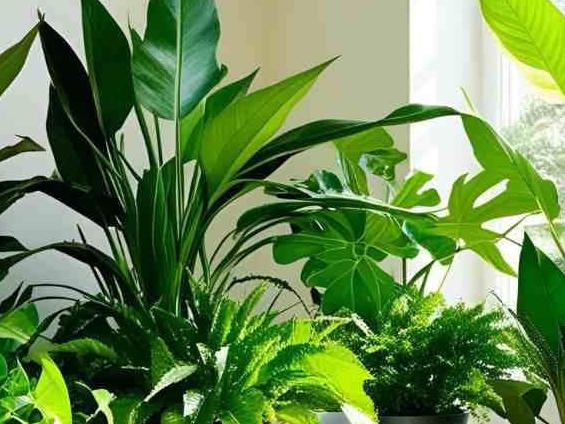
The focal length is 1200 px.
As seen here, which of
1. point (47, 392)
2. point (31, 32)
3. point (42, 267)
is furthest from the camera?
point (42, 267)

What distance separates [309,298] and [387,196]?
1.30 ft

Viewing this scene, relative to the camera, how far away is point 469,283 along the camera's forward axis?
2652 mm

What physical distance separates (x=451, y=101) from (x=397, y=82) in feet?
0.45

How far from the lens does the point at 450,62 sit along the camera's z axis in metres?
2.65

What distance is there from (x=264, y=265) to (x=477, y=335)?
789 mm

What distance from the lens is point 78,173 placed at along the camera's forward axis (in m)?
1.99

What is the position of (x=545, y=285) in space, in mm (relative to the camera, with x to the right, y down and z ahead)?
(434, 122, 2005)

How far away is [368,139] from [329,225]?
0.92ft

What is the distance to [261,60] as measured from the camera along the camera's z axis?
2.82 metres

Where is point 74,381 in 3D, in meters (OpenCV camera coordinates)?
(-0.31, 0.25, 1.77)

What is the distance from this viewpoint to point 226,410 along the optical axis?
5.44 feet

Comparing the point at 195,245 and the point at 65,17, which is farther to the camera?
the point at 65,17

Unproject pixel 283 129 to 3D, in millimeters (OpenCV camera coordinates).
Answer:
(2, -190, 2790)

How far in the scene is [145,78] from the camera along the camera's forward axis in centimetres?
178

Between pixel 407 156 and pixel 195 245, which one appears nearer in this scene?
pixel 195 245

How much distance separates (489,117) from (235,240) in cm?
64

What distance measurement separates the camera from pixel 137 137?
2532mm

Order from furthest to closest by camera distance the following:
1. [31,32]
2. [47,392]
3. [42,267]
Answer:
[42,267] → [31,32] → [47,392]

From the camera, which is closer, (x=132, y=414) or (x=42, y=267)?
(x=132, y=414)

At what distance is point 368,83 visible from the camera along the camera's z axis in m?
2.65

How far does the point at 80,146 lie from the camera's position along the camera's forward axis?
194 cm

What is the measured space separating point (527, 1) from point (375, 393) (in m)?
0.72
